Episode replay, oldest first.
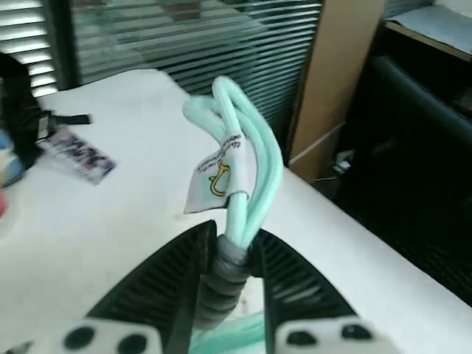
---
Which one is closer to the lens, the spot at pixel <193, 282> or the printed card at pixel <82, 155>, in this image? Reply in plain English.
Pretty sure it's the spot at pixel <193, 282>.

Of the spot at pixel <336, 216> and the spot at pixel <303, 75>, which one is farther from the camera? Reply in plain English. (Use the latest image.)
The spot at pixel <303, 75> is farther.

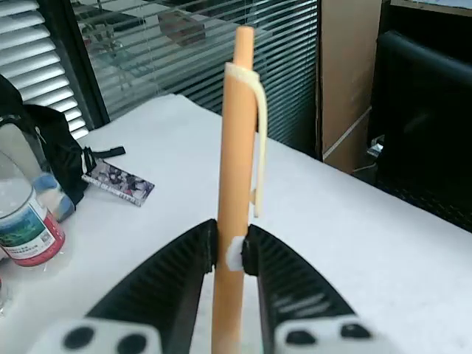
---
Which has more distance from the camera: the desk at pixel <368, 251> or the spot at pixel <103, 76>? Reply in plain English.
The farther one is the spot at pixel <103, 76>.

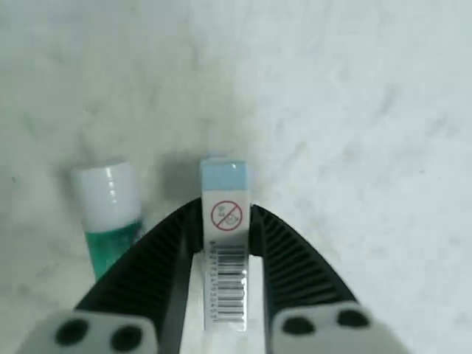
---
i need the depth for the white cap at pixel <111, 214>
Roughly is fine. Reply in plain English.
14 cm, roughly.

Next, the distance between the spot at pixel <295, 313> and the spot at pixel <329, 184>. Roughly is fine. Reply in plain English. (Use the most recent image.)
~10 cm

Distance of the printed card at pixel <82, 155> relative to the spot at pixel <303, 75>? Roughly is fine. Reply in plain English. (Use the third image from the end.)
Close to 90 cm.

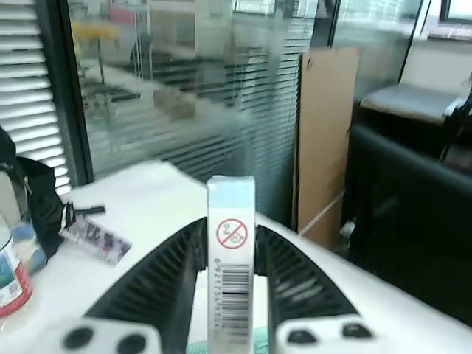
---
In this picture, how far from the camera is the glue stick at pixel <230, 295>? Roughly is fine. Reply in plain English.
Close to 13 cm.

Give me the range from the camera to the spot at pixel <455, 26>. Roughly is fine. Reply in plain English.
About 175 cm.

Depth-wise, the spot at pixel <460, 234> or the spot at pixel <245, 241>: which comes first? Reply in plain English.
It's the spot at pixel <245, 241>.

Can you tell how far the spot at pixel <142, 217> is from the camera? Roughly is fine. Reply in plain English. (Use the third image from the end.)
Around 53 cm.

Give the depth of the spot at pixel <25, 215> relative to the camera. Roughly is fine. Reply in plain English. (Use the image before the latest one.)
Close to 15 cm.

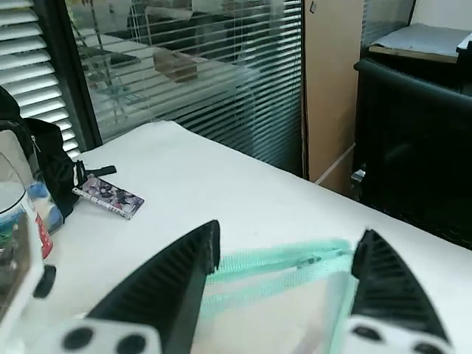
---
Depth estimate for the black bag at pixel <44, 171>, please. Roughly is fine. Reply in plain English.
Looks like 47 cm.

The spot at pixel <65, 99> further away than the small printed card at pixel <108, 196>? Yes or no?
yes

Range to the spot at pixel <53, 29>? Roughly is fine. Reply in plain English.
Estimated at 60 cm.

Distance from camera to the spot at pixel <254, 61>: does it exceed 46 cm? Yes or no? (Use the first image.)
yes

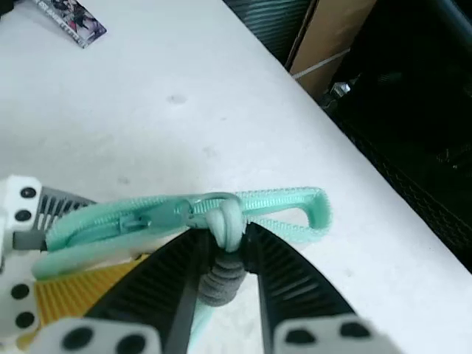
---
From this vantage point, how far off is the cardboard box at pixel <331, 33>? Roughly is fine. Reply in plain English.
Estimated at 138 cm.

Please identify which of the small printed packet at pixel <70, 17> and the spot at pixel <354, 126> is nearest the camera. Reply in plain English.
The small printed packet at pixel <70, 17> is the nearer one.

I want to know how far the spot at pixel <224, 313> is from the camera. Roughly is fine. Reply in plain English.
The camera is 35 cm from the spot at pixel <224, 313>.

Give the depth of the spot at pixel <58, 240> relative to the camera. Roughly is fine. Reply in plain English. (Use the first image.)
Approximately 43 cm.

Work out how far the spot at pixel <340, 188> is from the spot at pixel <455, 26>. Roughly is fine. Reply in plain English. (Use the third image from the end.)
I'd say 104 cm.

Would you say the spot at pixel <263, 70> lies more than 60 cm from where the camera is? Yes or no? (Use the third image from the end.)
yes

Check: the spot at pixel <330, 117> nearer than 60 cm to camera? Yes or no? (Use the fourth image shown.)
no

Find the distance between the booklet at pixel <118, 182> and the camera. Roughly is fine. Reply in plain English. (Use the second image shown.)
Estimated at 54 cm.

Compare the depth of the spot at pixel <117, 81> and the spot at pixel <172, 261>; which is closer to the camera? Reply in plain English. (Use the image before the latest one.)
The spot at pixel <172, 261> is closer to the camera.

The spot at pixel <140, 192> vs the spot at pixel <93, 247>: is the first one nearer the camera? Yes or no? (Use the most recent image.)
no

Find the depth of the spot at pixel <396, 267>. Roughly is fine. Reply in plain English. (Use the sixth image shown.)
It's about 46 cm away.

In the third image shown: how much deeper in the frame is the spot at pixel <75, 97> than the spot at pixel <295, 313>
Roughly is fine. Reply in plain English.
My estimate is 7 cm.

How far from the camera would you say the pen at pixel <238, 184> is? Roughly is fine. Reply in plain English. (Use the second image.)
The depth is 13 cm.

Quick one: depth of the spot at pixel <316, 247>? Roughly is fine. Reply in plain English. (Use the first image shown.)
Maybe 50 cm.

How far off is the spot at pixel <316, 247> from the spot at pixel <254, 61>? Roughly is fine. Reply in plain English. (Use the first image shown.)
My estimate is 74 cm.

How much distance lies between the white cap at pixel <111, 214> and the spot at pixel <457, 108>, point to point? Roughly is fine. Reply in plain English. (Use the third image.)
Looks like 17 cm.

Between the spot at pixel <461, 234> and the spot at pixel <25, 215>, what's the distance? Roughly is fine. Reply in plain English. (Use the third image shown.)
Around 22 cm, point to point.

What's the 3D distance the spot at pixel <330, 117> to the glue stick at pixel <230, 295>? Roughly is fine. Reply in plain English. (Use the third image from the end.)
Straight line: 136 cm.

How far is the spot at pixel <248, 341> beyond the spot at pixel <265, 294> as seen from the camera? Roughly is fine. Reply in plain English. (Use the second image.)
Estimated 29 cm.

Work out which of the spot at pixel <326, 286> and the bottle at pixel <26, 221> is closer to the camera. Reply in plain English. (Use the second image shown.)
It looks like the spot at pixel <326, 286> is nearer.

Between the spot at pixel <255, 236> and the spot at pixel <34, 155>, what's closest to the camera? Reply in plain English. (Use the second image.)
The spot at pixel <255, 236> is closer.

